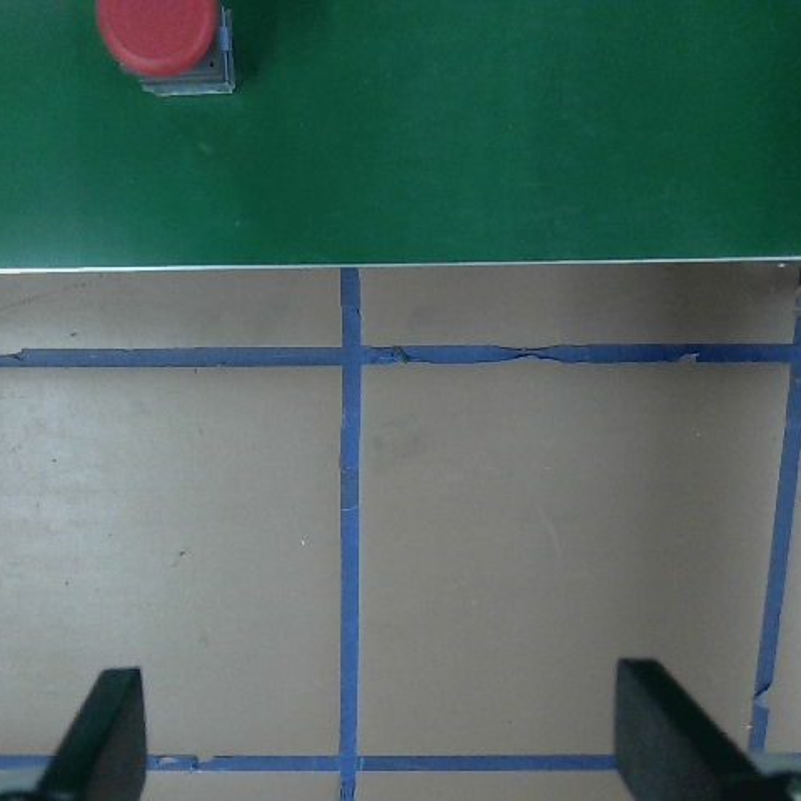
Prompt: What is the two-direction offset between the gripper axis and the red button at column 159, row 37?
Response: left 2.6 in, then up 6.7 in

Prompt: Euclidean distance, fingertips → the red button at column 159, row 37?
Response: 8.6 in

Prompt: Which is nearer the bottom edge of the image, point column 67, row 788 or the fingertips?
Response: point column 67, row 788

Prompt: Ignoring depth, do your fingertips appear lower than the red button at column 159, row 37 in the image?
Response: yes

